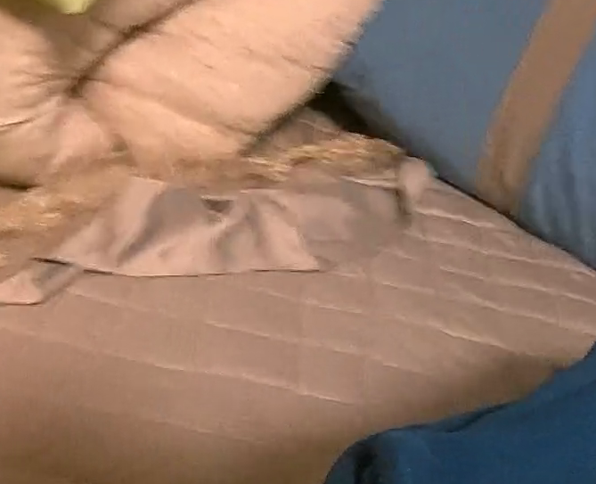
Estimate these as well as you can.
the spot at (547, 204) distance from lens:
19.8in
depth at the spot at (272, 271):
16.0in
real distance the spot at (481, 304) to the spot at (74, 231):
10.2in
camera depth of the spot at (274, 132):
23.5in
